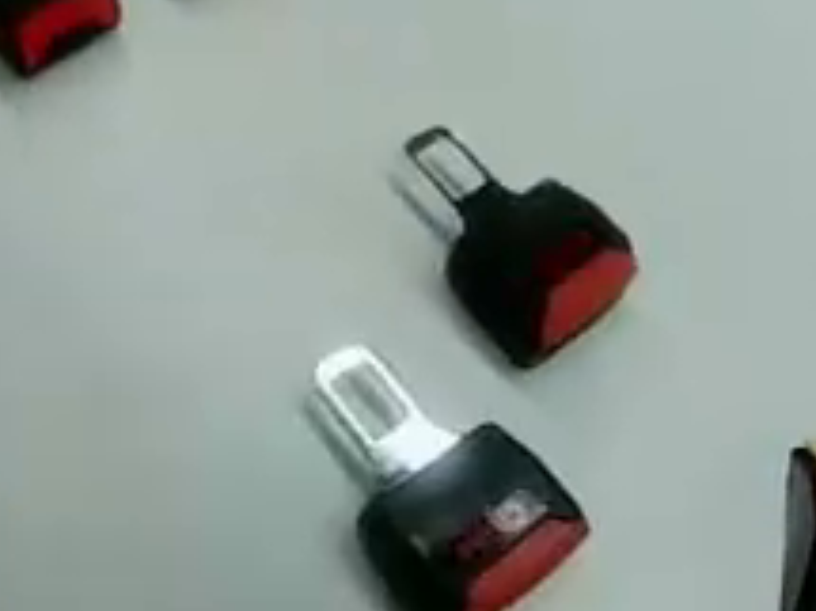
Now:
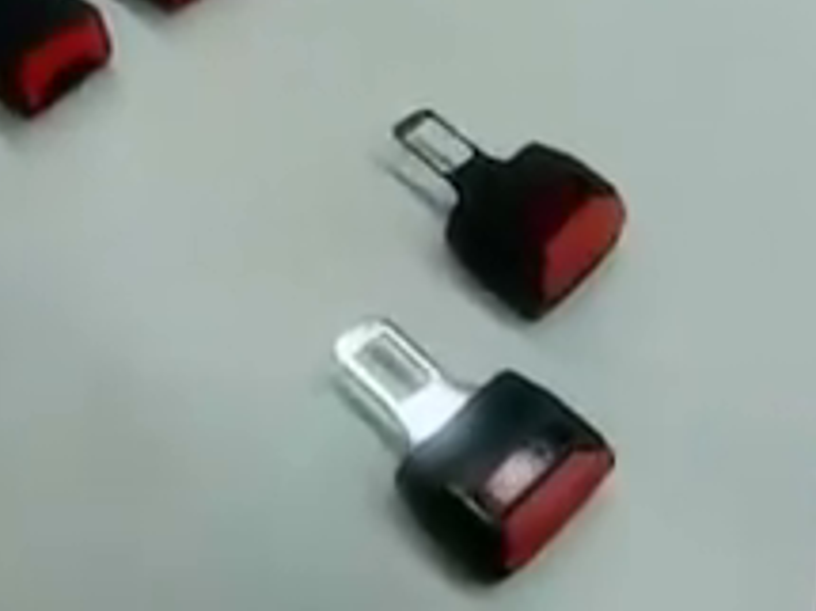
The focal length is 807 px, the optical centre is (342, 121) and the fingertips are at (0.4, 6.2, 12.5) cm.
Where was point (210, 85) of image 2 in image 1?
[222, 67]
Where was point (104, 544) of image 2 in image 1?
[47, 548]
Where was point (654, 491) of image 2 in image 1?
[626, 565]
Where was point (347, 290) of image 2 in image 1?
[335, 311]
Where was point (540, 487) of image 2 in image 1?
[507, 551]
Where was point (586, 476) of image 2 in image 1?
[556, 544]
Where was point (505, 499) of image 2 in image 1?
[469, 558]
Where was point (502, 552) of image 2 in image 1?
out of view
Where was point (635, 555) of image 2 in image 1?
out of view
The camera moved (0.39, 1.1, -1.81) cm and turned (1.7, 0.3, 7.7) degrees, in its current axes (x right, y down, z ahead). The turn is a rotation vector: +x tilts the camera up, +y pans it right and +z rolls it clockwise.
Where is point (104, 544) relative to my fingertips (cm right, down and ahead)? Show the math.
Match in image 1: (47, 548)
Lens distortion: too large to triangulate
Depth by eye ~ 21.2 cm
Right of the camera ~ -7.2 cm
Down from the camera ~ 12.8 cm
From the fingertips = (right, down, depth) - fingertips = (-7.2, 12.8, 21.2) - (0.4, 6.2, 12.5) = (-7.6, 6.6, 8.7) cm
If I closed now, would that point be between the fingertips? no
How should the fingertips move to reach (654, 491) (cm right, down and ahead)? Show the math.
Match in image 1: (626, 565)
Lens distortion: too large to triangulate
Depth by eye ~ 23.2 cm
Right of the camera ~ 10.3 cm
Down from the camera ~ 12.2 cm
From the fingertips = (right, down, depth) - fingertips = (10.3, 12.2, 23.2) - (0.4, 6.2, 12.5) = (9.9, 6.0, 10.7) cm
If I closed now, would that point be between the fingertips? no
